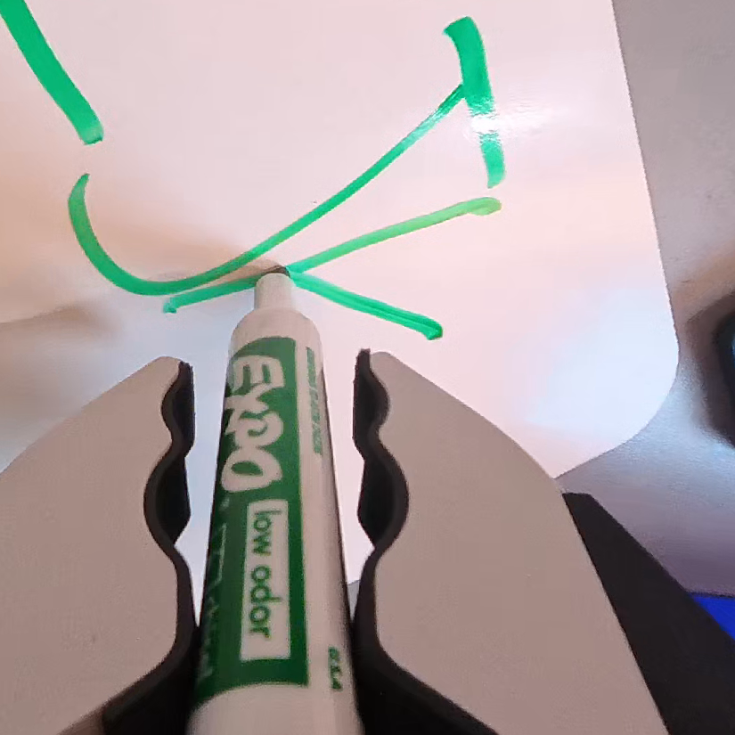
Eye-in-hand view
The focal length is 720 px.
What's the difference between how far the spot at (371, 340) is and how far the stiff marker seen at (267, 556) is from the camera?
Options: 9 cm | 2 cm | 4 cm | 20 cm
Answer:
9 cm
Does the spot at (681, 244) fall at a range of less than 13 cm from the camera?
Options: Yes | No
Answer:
No
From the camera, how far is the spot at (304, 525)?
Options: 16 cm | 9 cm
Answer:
9 cm
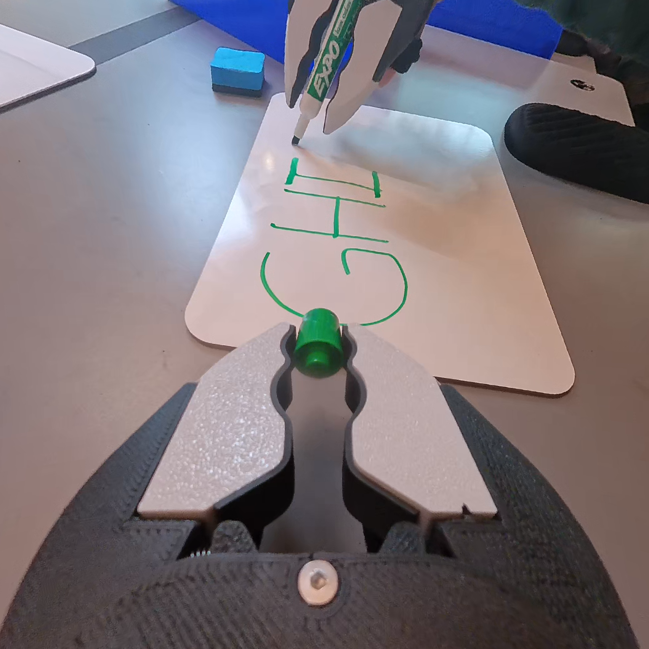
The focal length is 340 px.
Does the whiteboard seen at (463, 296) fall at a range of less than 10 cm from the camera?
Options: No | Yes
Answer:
No
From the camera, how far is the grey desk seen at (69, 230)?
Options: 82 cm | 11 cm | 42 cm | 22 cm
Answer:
22 cm
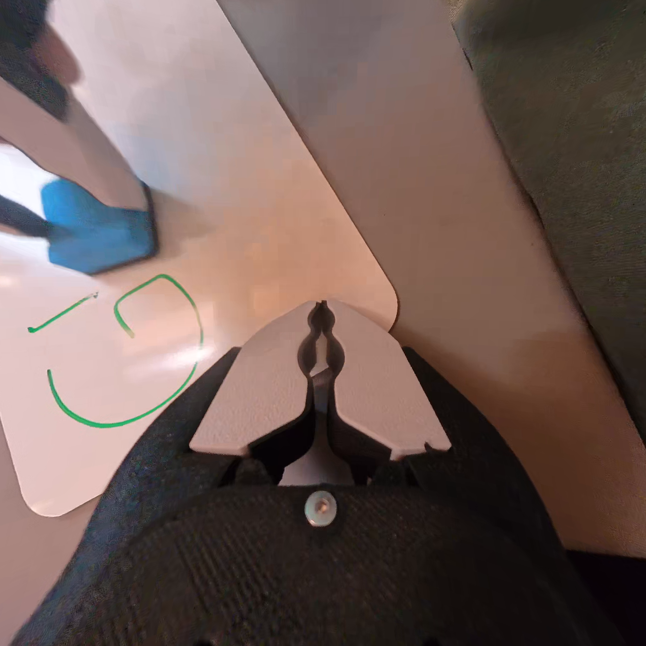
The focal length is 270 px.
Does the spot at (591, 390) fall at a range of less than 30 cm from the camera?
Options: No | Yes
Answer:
Yes
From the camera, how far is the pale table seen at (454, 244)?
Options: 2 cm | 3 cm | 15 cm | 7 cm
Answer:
15 cm
